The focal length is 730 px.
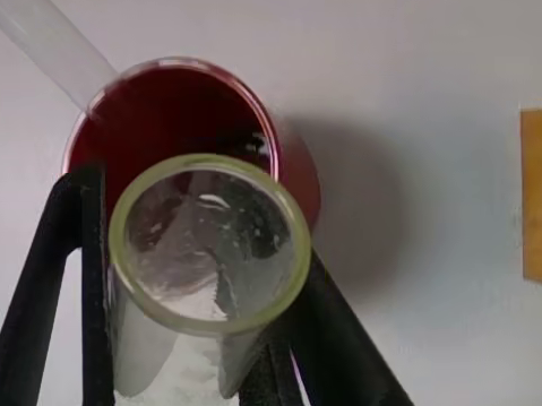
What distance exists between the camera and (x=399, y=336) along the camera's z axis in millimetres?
318

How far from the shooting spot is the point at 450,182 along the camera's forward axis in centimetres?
32.0

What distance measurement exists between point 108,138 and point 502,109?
0.16m

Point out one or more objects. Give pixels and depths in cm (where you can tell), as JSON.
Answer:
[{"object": "cup", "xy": [175, 117], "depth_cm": 29.0}, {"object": "empty clear tube", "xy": [28, 20]}]

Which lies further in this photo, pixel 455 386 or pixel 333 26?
pixel 333 26

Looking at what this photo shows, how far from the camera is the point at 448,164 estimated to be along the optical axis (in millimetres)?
321

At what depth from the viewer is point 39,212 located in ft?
1.21

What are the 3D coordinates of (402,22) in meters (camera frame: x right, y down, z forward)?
(0.053, -0.077, 0.332)

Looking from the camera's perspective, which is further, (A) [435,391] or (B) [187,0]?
(B) [187,0]

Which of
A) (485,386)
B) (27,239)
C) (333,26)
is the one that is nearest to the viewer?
(485,386)

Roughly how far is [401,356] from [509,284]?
0.05 meters

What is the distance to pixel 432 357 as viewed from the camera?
1.030 ft

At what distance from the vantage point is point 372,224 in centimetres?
32.6

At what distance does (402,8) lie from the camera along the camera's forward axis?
333mm

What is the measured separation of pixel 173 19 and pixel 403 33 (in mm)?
108

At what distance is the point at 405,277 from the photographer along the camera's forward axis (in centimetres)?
32.0

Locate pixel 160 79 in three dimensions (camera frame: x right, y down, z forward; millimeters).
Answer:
(-40, -44, 262)

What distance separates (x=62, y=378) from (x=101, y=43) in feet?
0.57
